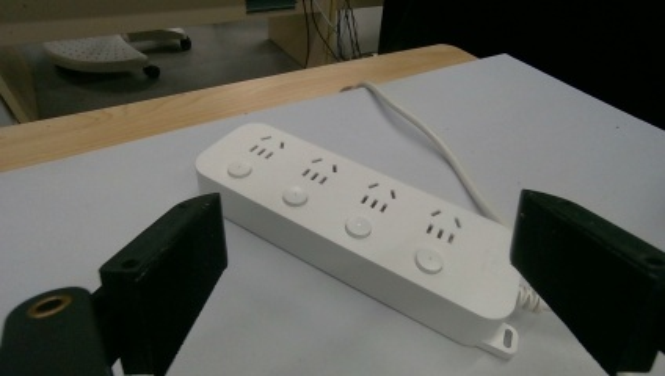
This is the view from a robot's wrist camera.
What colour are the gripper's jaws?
Black
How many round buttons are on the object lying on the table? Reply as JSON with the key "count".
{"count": 4}
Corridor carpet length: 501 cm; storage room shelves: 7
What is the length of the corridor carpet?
501 cm
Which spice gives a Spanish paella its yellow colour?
Saffron
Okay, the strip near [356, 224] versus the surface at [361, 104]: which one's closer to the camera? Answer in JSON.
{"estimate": "strip near [356, 224]"}
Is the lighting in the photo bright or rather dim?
Rather dim
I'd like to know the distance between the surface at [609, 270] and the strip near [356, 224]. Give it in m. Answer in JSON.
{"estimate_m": 0.129}
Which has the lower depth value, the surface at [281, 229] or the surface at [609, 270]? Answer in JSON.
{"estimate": "surface at [609, 270]"}
